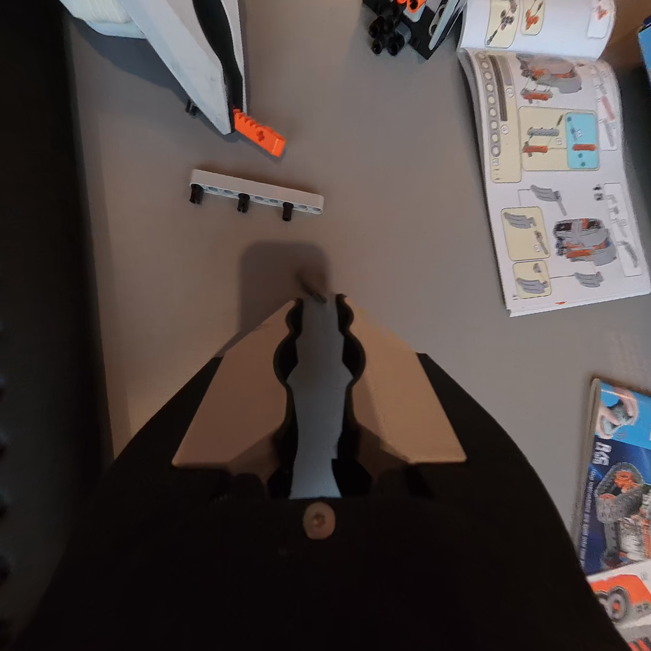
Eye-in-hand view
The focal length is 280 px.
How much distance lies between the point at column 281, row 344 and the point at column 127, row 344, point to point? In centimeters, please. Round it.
9 centimeters
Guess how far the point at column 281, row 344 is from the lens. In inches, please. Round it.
4 inches
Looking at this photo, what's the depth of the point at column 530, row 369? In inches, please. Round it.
7 inches
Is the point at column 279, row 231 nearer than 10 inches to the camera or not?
yep
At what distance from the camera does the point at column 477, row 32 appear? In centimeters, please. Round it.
19 centimeters
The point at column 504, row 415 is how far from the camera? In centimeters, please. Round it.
17 centimeters
